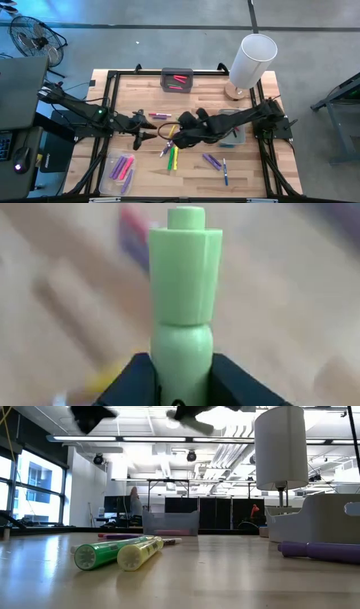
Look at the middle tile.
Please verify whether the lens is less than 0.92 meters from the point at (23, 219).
yes
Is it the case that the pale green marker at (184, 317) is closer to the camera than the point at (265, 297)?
yes
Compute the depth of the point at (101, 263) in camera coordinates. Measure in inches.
From the viewpoint of this photo, the point at (101, 263) is 14.4 inches away.
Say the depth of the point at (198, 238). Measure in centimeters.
The depth of the point at (198, 238) is 8.8 centimeters.
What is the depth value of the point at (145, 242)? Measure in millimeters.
The point at (145, 242) lies at roughly 378 millimeters from the camera.
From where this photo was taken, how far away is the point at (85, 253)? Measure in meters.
In camera coordinates, the point at (85, 253) has a depth of 0.370 meters.
